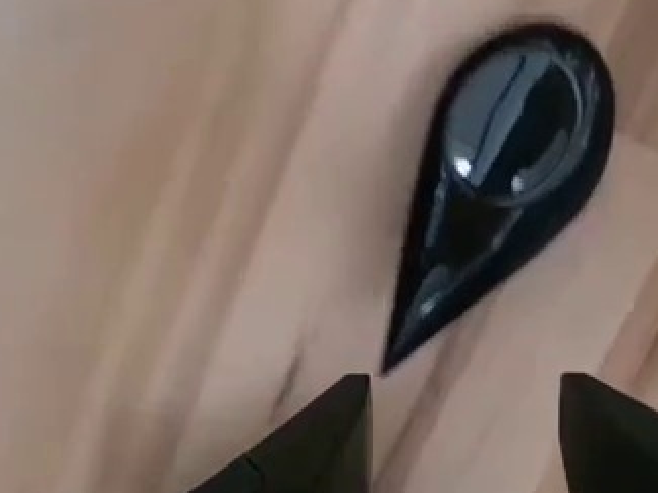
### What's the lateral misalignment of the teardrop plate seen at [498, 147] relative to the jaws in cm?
Right by 1.1cm.

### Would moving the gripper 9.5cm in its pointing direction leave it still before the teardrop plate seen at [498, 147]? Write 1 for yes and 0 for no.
0

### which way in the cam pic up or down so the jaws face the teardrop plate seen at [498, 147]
Up.

